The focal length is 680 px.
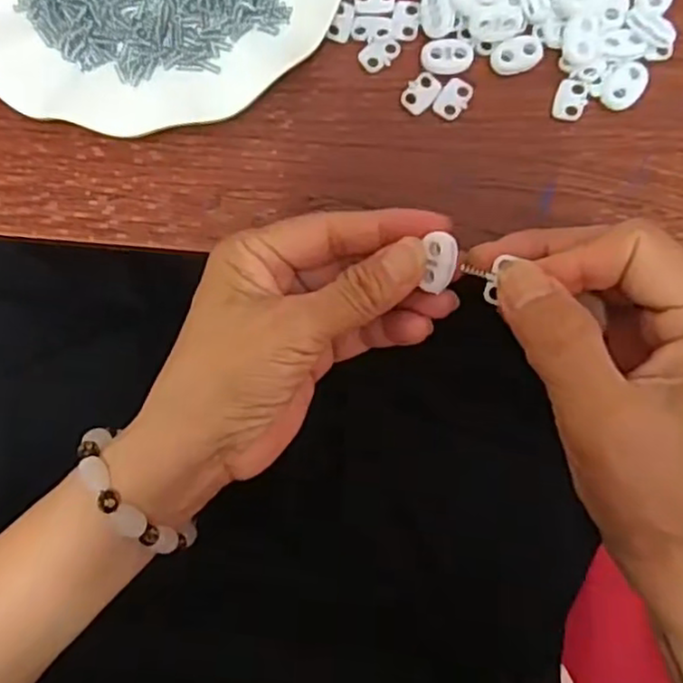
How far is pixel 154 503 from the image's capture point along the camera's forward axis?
24.6cm

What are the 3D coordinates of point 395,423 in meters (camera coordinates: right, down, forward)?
(0.030, 0.050, 0.433)

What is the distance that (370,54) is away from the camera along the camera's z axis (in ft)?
1.015

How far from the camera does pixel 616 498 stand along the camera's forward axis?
227 mm

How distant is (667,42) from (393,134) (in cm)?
12.3

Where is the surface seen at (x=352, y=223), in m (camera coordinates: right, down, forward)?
(0.002, -0.045, 0.259)

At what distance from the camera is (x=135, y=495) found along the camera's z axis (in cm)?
24.0

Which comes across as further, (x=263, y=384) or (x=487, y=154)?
(x=487, y=154)

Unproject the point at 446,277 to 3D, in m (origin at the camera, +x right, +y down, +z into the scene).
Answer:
(0.036, -0.024, 0.254)

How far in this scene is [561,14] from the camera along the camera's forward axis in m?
0.308

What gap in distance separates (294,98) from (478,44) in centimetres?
8.5

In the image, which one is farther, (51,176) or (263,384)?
(51,176)

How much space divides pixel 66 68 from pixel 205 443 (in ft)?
0.600

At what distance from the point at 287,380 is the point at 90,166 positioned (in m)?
0.151

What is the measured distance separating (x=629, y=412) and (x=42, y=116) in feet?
0.831

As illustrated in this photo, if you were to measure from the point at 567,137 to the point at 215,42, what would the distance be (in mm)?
163

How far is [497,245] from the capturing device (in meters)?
0.254

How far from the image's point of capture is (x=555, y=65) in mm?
313

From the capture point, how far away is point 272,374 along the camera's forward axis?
9.26 inches

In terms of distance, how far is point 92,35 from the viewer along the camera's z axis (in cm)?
29.1
